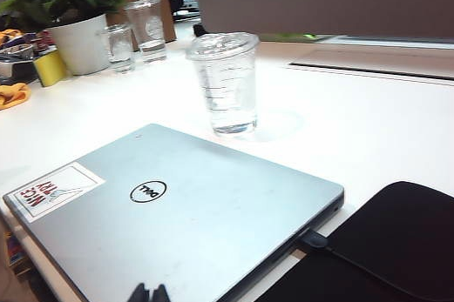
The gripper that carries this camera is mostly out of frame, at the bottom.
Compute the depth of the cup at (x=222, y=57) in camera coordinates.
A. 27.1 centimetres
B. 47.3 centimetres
B. 47.3 centimetres
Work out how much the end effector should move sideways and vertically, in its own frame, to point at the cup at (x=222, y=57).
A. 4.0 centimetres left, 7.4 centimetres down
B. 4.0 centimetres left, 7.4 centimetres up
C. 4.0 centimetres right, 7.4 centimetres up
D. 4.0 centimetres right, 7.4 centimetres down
D. 4.0 centimetres right, 7.4 centimetres down
